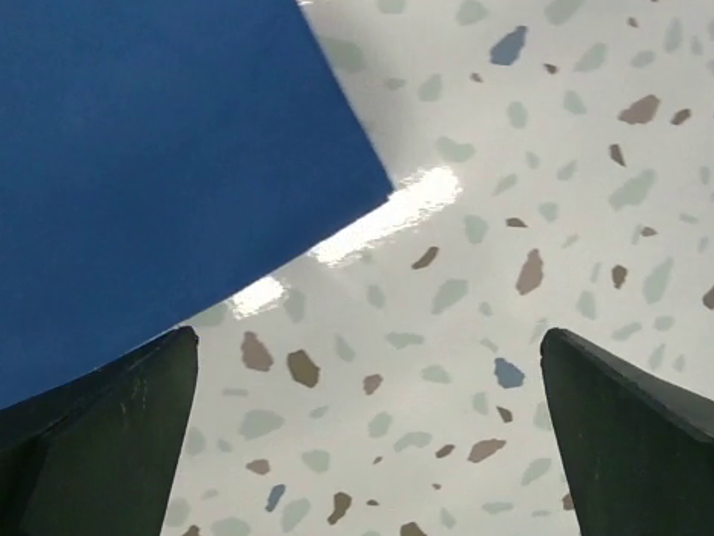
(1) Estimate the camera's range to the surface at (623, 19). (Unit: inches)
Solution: Around 10.1 in
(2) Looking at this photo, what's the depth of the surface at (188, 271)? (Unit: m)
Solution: Around 0.245 m
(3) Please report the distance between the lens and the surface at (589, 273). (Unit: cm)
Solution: Around 29.1 cm
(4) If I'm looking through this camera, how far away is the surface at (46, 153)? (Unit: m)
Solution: Around 0.222 m
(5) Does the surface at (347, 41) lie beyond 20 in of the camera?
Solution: No
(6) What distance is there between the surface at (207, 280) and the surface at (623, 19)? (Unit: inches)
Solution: Around 8.3 in
